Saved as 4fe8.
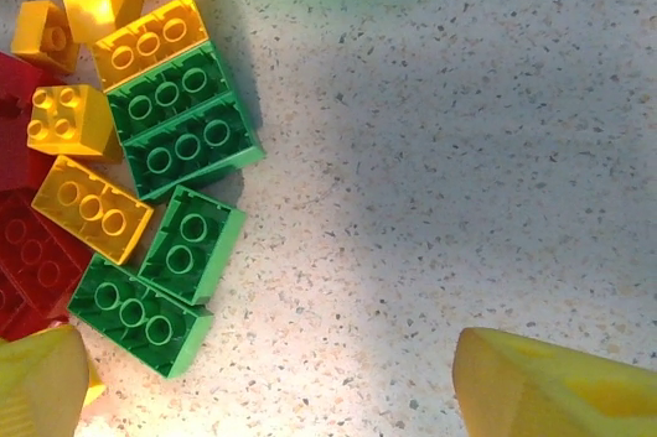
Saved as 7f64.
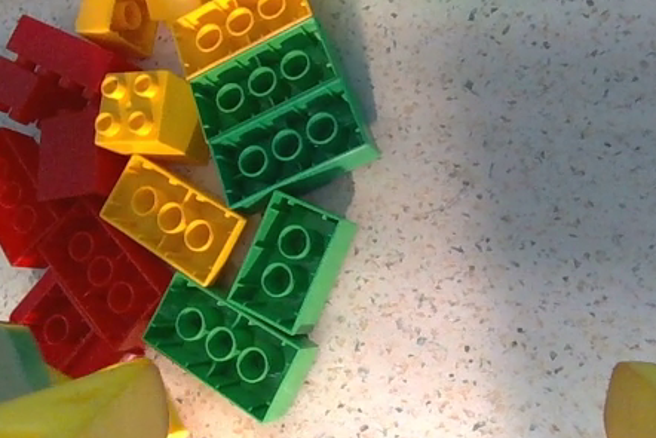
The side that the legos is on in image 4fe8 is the left.
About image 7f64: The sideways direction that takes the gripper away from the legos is right.
